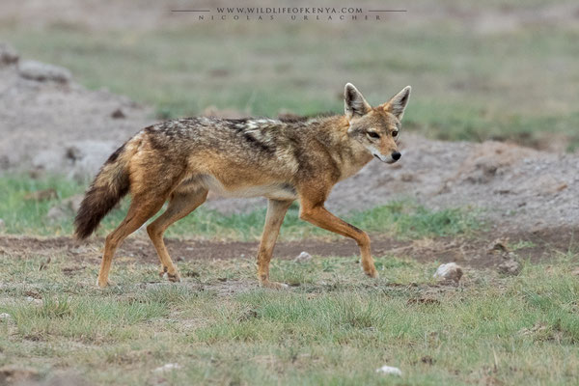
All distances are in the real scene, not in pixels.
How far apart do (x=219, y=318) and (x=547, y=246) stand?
673 cm

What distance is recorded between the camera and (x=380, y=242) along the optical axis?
21.4m

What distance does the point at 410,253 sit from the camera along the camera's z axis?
20.4 m

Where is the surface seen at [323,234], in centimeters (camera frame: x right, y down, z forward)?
(39, 48, 2195)

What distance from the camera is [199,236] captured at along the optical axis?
2175cm

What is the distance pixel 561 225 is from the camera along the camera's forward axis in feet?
68.6

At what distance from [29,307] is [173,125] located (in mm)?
3333

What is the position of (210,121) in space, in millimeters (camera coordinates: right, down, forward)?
(-700, -640, 17234)

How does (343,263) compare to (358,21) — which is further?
(358,21)

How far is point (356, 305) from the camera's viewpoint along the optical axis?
14.2 meters

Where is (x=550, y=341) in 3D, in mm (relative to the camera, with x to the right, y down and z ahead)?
(1812, 1028, 13437)

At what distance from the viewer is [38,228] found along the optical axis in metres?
21.8

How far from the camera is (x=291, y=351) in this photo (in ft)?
40.2

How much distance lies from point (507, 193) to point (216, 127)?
7.02 m

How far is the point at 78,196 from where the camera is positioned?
23484 mm

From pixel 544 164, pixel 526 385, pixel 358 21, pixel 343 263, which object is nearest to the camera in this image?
pixel 526 385

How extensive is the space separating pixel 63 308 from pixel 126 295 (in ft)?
5.71

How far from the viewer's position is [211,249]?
68.0ft

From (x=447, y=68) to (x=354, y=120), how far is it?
30209mm

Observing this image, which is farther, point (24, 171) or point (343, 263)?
point (24, 171)

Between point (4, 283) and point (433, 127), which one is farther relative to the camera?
point (433, 127)

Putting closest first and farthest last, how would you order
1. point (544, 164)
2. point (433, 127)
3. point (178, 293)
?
point (178, 293), point (544, 164), point (433, 127)

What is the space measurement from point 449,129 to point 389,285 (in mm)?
15107
